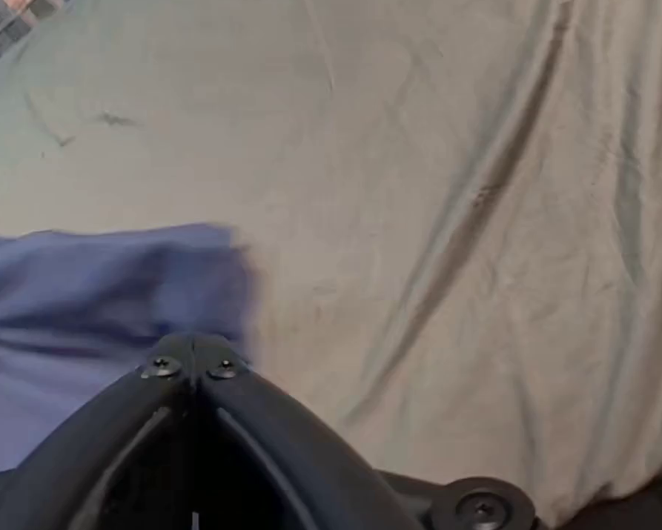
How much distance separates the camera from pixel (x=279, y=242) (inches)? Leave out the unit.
9.7
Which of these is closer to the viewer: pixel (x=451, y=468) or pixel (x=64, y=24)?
pixel (x=451, y=468)
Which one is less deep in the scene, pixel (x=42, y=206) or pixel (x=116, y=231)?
pixel (x=116, y=231)
